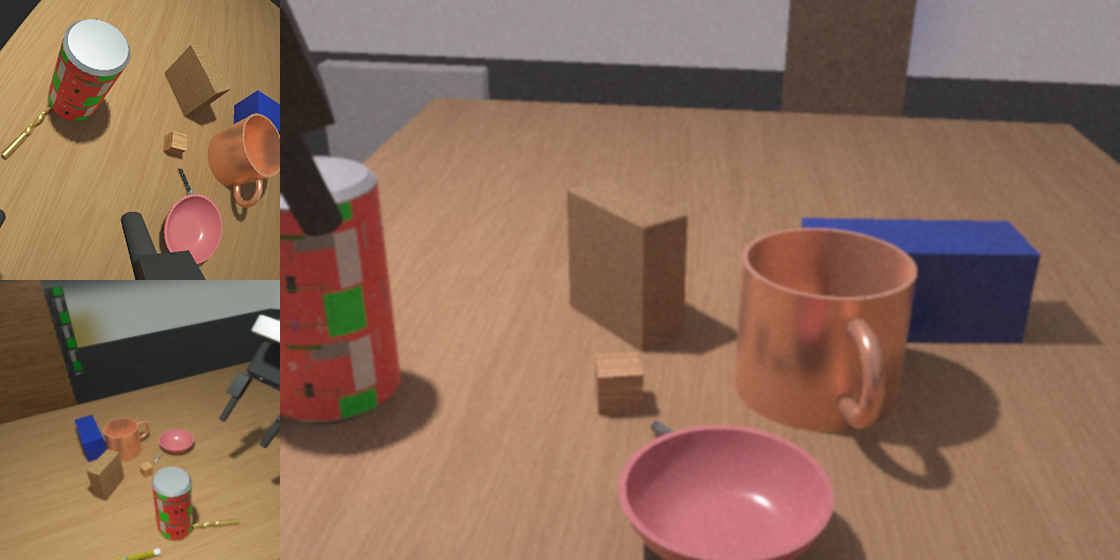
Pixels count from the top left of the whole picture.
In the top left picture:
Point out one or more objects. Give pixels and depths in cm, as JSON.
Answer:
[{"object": "block", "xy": [175, 143], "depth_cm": 35.5}, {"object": "box", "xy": [196, 79], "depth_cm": 35.9}, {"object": "mug", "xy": [235, 159], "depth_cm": 34.9}, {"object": "bowl", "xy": [194, 227], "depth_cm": 35.4}, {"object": "bolt", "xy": [185, 181], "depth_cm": 36.6}, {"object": "can", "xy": [86, 68], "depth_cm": 22.1}]

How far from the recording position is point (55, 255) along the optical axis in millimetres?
275

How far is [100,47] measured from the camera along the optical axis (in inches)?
9.11

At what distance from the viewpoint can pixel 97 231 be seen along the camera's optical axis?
0.303m

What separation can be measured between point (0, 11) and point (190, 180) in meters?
1.343

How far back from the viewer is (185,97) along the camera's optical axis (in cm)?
38.8

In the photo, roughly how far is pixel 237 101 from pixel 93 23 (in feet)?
1.070

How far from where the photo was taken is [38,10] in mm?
355

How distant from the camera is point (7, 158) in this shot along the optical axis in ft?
0.925

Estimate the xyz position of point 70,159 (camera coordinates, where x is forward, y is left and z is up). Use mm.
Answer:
(314, 82, -24)

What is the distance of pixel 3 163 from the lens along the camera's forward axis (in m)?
0.278

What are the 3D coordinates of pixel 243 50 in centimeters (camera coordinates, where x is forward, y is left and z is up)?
(53.1, -22.9, 18.2)

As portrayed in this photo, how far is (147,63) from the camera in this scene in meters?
0.407
